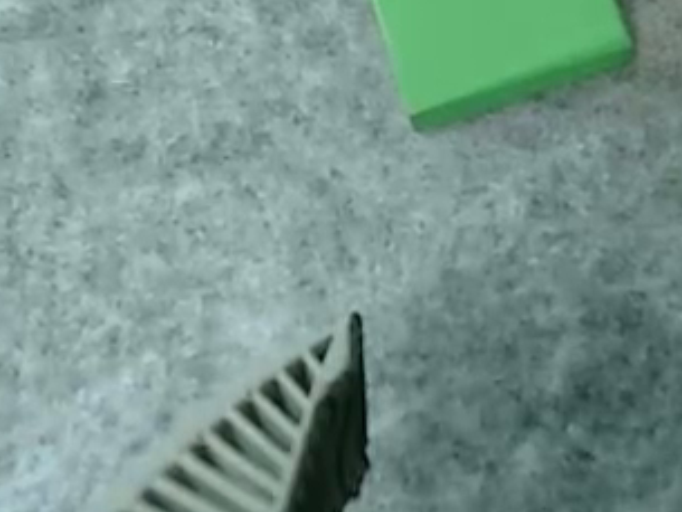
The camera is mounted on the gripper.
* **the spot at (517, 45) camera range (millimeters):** 138
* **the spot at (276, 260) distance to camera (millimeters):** 146
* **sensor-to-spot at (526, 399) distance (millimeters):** 136
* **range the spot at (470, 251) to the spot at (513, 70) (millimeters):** 26
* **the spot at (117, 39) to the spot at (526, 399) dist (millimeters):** 80
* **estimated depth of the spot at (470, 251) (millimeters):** 141
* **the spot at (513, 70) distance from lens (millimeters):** 138
